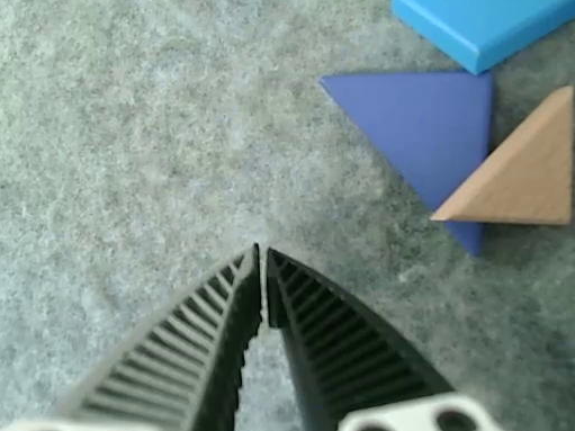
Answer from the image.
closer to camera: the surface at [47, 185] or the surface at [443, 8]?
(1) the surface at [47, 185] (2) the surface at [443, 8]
(2) the surface at [443, 8]
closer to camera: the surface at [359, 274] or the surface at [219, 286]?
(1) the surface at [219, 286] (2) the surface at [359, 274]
(1) the surface at [219, 286]
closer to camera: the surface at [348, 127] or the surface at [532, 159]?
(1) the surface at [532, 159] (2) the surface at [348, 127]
(1) the surface at [532, 159]
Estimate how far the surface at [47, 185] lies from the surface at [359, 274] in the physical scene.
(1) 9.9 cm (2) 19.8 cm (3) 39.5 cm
(1) 9.9 cm
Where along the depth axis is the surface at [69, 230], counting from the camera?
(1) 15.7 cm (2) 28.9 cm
(1) 15.7 cm
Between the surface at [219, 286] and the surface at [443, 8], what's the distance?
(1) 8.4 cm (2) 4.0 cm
(1) 8.4 cm
